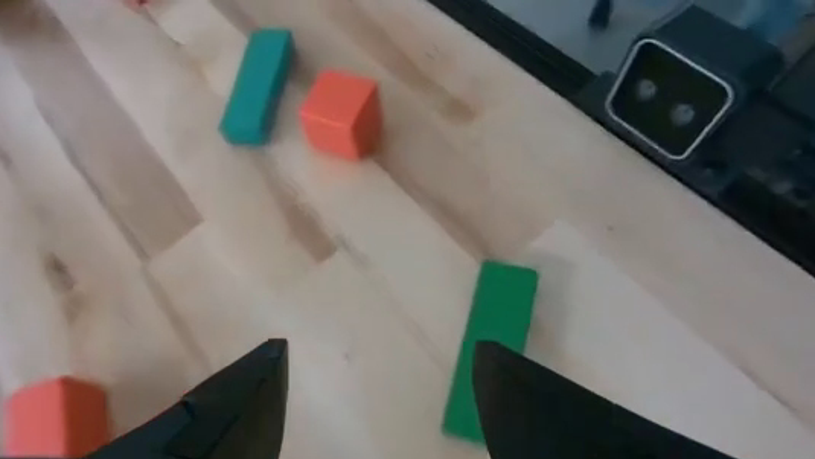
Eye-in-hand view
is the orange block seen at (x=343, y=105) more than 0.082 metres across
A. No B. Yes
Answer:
A.
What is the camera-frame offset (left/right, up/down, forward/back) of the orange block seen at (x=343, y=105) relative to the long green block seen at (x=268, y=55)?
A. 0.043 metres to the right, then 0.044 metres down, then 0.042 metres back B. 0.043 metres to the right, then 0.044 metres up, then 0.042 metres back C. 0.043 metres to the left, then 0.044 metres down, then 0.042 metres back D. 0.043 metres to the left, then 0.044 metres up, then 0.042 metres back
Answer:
A.
